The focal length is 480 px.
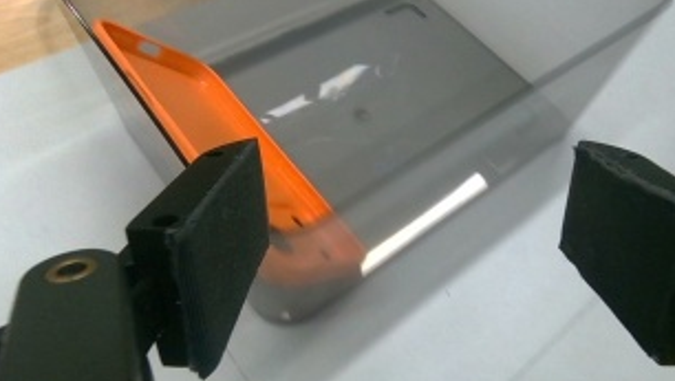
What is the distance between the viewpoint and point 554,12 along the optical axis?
11.29 inches

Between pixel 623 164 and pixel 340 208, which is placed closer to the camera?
pixel 623 164

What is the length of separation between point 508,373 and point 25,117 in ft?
0.927

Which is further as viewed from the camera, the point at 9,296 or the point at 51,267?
the point at 9,296

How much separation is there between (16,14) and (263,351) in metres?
0.292

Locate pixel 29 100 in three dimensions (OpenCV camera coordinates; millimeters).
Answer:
(-168, -49, 282)

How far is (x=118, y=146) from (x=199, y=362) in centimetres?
21.2

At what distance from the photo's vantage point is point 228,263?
3.69 inches

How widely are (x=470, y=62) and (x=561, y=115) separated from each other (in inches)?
3.56

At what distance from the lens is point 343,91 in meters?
0.296

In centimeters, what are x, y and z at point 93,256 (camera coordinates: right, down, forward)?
(-3.9, 1.1, 8.1)

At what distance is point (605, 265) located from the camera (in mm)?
93

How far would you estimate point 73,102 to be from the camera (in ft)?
0.929

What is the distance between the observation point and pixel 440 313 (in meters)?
0.224

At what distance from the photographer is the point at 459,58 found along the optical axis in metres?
0.318

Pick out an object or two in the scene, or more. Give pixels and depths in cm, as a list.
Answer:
- smooth orange phone case [210,117]: 26.1 cm

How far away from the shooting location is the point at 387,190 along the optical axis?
155mm

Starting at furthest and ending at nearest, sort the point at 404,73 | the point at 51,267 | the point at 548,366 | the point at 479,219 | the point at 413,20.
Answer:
the point at 413,20, the point at 404,73, the point at 479,219, the point at 548,366, the point at 51,267
